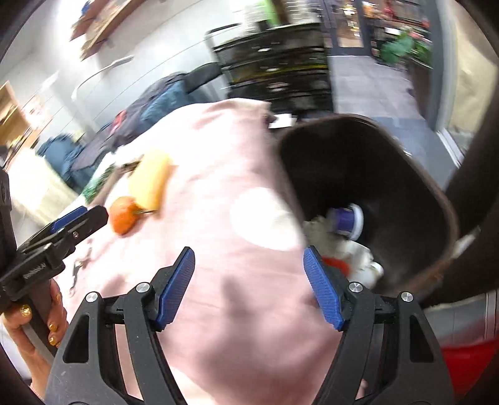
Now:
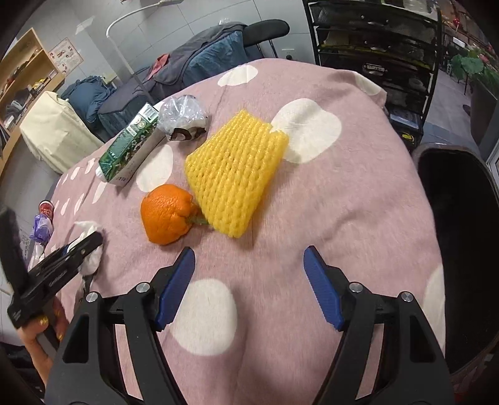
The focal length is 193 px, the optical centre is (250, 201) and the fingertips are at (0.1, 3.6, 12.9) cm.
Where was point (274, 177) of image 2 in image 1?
[166, 175]
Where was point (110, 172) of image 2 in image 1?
[89, 199]
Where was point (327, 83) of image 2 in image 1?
[205, 114]
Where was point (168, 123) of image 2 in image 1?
[121, 161]
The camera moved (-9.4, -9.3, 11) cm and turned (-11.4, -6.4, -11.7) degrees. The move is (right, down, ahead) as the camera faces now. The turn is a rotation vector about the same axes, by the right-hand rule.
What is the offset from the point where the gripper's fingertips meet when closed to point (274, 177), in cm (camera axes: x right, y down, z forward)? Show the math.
In image 1: (166, 175)
Lens distortion: too large to triangulate
Depth by eye ~ 15.1 cm
Right of the camera = (x - centre x) * depth / focal length = (274 - 250) * 15.1 / 193 = 1.9 cm
Down from the camera = (y - centre y) * depth / focal length = (177 - 201) * 15.1 / 193 = -1.9 cm
From the fingertips = (right, down, depth) - fingertips = (1.9, -1.9, 15.1) - (0.1, 3.6, 12.9) = (1.8, -5.5, 2.2) cm
Would closing now pinch that exact spot? no
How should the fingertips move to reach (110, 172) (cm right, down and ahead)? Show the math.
In image 1: (89, 199)
Lens distortion: too large to triangulate
Depth by eye ~ 21.0 cm
Right of the camera ~ -19.0 cm
Down from the camera ~ -4.0 cm
From the fingertips = (right, down, depth) - fingertips = (-19.0, -4.0, 21.0) - (0.1, 3.6, 12.9) = (-19.1, -7.6, 8.1) cm
Would closing now pinch that exact spot? no
